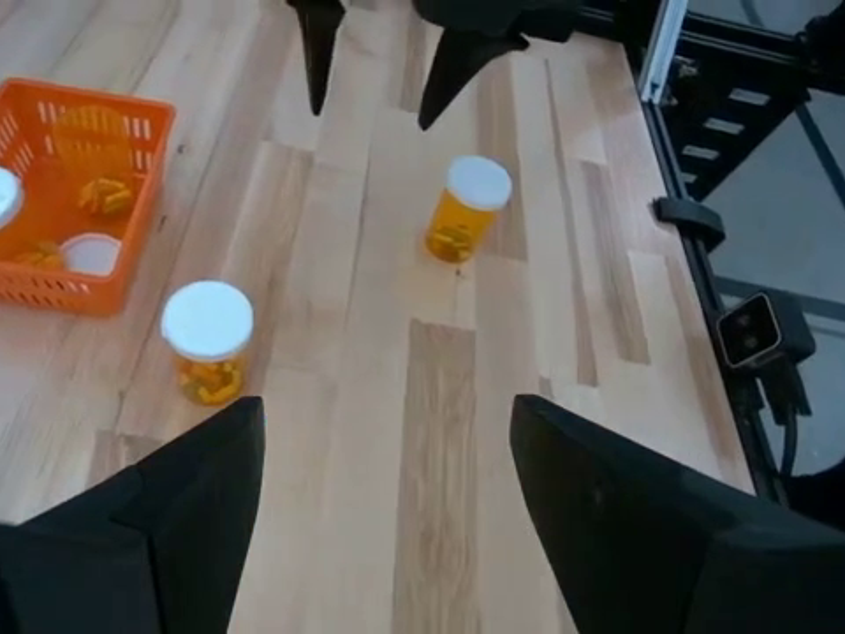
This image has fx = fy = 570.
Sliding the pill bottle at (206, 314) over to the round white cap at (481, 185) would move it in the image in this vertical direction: up.
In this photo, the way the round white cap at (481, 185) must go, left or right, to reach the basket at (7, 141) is left.
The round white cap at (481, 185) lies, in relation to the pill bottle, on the right side of it in the image.
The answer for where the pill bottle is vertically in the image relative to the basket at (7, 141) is down.
